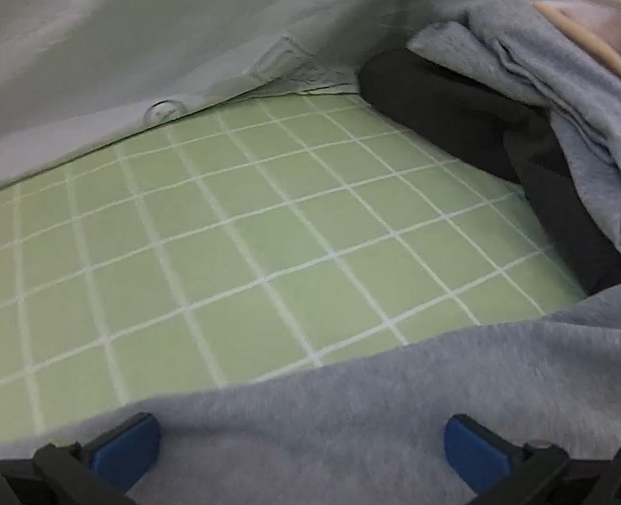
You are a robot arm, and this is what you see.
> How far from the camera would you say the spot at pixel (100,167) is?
262 mm.
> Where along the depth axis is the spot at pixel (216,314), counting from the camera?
184 mm.
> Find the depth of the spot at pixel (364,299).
196 mm.
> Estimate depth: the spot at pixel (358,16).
301 mm.
